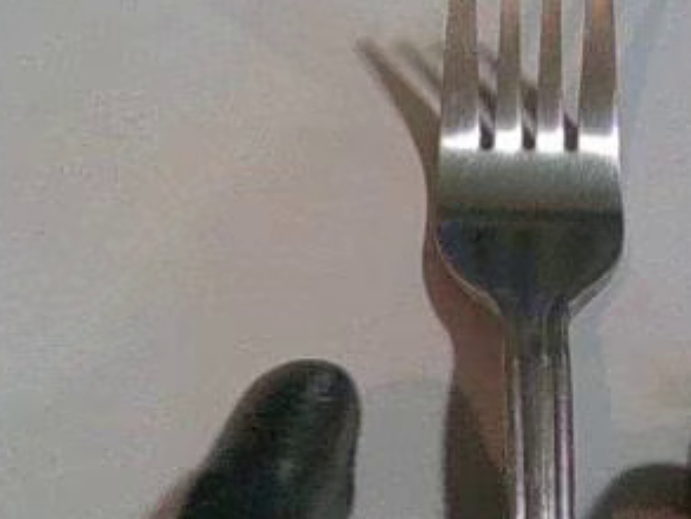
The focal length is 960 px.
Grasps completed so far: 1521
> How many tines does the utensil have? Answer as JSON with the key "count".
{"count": 4}
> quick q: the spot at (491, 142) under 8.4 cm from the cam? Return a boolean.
False
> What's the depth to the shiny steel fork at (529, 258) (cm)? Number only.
11.6
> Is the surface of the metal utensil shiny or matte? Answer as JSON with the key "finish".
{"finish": "shiny"}
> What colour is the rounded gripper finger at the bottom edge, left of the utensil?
Black
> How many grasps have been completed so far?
1521 grasps
